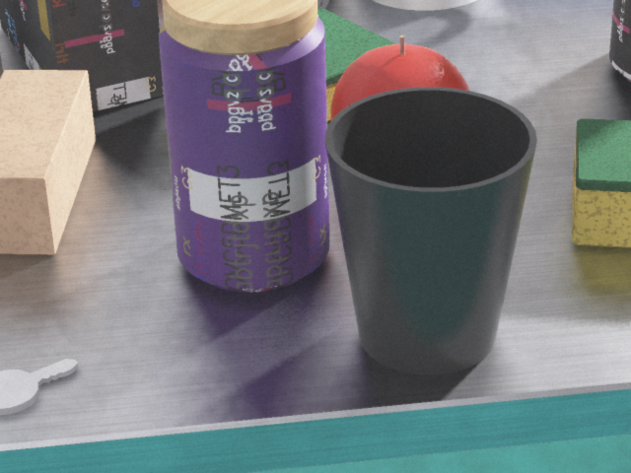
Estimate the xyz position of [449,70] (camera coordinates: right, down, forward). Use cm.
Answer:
(6.8, -8.5, 83.3)

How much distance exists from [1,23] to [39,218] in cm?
26.6

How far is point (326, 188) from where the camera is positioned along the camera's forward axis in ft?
2.546

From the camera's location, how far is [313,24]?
2.376 ft

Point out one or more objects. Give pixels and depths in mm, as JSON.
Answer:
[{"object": "jar", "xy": [246, 139], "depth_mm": 726}, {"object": "cup", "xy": [429, 236], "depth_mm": 670}]

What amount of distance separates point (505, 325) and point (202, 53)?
0.187 metres

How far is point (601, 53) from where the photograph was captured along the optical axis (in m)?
0.980

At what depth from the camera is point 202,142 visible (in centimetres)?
73.3

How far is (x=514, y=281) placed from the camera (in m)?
0.781

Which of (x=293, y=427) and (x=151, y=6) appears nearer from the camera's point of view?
(x=293, y=427)

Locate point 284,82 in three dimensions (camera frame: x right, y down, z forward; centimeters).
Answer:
(-1.4, -6.8, 71.7)

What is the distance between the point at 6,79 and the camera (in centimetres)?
87.4

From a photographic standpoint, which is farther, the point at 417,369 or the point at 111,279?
the point at 111,279

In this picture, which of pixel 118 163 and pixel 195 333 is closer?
pixel 195 333

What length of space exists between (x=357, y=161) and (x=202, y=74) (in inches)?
3.10

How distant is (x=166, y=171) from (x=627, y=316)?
266 mm

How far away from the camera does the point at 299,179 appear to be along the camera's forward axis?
2.455ft

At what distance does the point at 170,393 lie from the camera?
71.6cm
